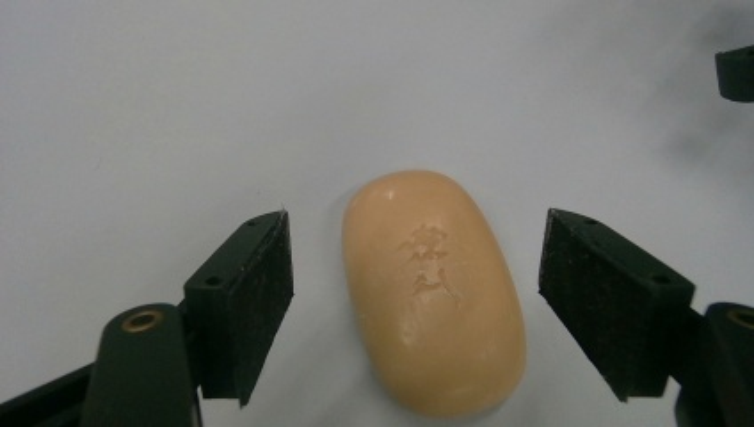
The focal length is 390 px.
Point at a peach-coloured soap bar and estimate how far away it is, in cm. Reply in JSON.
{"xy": [431, 283], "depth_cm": 13.0}
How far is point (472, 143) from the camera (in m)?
0.19
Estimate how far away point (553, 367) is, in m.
0.14
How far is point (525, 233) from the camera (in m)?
0.17
